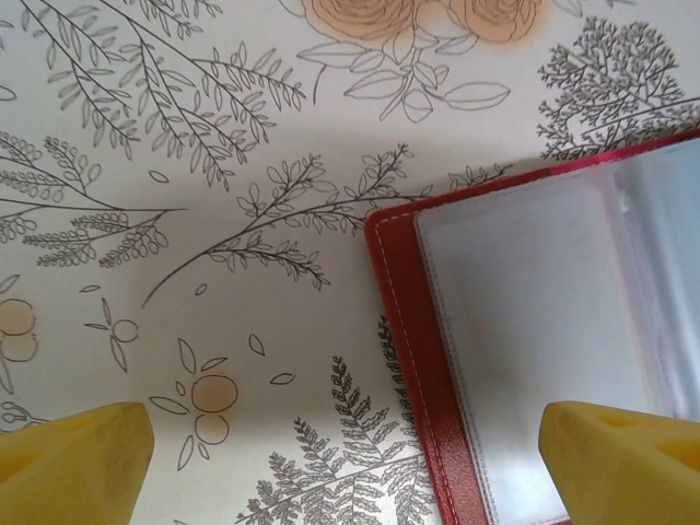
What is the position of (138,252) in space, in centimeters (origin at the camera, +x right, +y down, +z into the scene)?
(-6.0, -0.3, 11.9)

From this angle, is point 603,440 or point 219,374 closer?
point 603,440

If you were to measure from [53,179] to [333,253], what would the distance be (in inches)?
3.16

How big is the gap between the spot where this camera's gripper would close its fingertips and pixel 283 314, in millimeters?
41

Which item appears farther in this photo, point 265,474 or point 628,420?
point 265,474

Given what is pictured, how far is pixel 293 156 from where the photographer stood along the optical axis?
0.123 meters

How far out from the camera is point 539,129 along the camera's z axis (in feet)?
0.428

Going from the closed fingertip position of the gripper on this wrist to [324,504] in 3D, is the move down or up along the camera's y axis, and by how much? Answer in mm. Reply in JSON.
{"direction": "down", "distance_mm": 36}

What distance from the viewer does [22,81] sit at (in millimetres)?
116

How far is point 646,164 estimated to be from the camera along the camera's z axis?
134 millimetres

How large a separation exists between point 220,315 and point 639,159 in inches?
5.41

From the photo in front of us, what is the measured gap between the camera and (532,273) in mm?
129

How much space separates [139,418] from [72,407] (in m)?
0.045

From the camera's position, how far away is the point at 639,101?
13.4cm

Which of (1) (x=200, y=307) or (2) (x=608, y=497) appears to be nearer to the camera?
(2) (x=608, y=497)

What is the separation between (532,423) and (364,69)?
11.8cm

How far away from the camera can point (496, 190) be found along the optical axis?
0.128 meters

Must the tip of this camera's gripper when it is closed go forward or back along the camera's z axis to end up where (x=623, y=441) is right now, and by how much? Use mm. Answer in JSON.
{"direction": "back", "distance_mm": 24}

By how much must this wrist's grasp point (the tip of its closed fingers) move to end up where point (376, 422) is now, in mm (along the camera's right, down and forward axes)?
(5, 13, 31)

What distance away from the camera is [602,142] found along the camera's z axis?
0.434 feet

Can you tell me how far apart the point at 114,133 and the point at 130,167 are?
0.010 meters

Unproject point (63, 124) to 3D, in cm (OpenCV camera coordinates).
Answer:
(-8.1, -3.9, 11.7)

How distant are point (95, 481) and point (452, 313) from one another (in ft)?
0.310

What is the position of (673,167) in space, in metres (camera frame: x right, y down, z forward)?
(0.102, -0.030, 0.135)

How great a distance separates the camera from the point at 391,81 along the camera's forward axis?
0.126m
